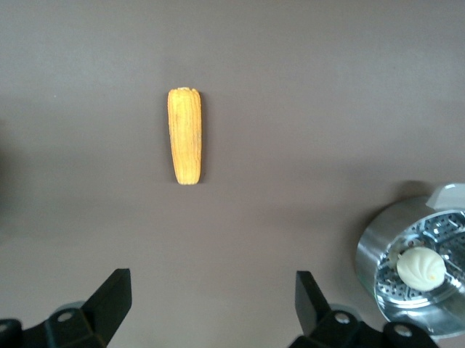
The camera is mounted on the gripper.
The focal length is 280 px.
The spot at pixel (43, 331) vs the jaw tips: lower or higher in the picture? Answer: lower
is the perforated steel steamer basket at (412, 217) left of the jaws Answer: no
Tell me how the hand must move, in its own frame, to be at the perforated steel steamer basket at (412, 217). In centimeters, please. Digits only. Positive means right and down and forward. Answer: 30.2, 4.2, 28.3
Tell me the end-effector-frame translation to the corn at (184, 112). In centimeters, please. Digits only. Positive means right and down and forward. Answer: -6.2, -12.3, 28.0
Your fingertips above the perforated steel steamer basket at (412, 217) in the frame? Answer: no
